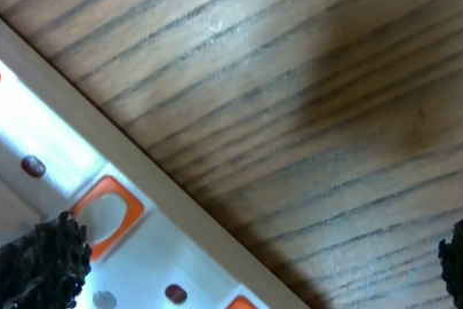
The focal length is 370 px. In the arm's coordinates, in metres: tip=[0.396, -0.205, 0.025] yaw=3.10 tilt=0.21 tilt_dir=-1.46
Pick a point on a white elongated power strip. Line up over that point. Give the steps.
White elongated power strip: pixel (2, 119)
Spot straight below the gripper: (275, 184)
Offset right in the image ≈ -0.073 m
Offset up in the image ≈ 0.028 m
Image right, in the arm's axes = (cos(yaw), sin(yaw)) = (cos(3.10), sin(3.10)) = (-0.999, 0.042)
Image up, in the arm's axes = (-sin(yaw), cos(yaw)) = (-0.042, -0.999)
Move = offset right × image right + offset up × image up = -0.073 × (-0.999, 0.042) + 0.028 × (-0.042, -0.999) = (0.072, -0.031) m
Target = tip + move = (0.396, -0.205) + (0.072, -0.031) = (0.468, -0.236) m
Length of the move = √(0.072² + (-0.031)²) = 0.078 m
Already lined up (within 0.02 m)? 0.078 ≥ 0.02, so no
